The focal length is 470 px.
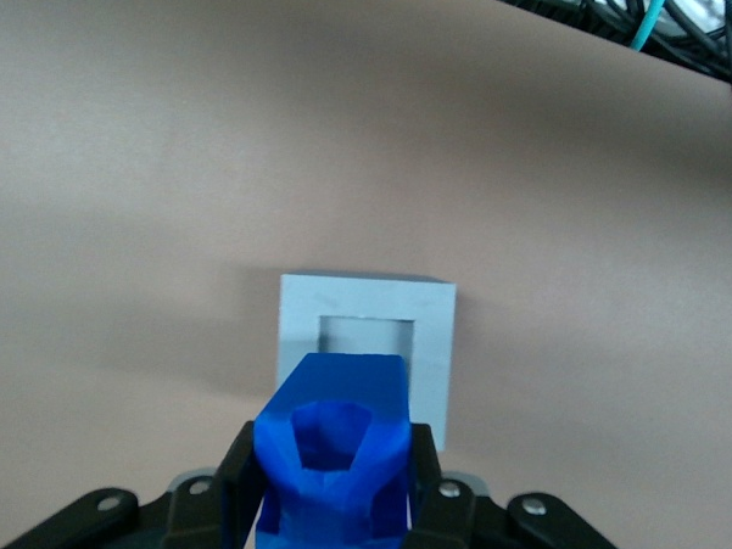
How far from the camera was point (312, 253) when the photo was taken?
0.319 meters

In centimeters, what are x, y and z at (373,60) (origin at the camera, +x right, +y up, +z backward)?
(0.5, 14.4, -31.4)

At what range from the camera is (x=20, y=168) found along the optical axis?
0.306 metres

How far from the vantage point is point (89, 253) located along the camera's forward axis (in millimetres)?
311

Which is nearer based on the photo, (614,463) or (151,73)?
(151,73)

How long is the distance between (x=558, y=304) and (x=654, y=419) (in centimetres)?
11.4

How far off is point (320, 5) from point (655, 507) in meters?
0.429

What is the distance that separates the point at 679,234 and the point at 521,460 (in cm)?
19.8

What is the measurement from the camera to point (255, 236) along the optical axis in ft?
1.038

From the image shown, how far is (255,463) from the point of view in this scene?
5.17 inches

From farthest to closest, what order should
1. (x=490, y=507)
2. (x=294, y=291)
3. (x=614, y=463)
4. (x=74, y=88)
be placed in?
1. (x=614, y=463)
2. (x=74, y=88)
3. (x=294, y=291)
4. (x=490, y=507)

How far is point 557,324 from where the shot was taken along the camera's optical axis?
0.330 metres

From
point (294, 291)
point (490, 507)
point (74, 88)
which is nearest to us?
point (490, 507)

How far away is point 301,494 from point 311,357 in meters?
0.083

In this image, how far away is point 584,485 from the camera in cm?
33.7

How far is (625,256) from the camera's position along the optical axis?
1.081 feet

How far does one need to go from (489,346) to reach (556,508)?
23.5cm

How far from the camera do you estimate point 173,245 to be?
0.314 m

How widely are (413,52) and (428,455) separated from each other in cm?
27.5

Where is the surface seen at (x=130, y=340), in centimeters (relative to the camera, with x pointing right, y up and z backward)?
(-15.8, -4.4, -31.6)

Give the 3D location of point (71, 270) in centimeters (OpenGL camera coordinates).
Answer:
(-19.5, 0.2, -31.1)

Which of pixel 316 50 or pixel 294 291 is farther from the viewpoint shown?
pixel 316 50

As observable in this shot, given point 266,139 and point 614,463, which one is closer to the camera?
point 266,139
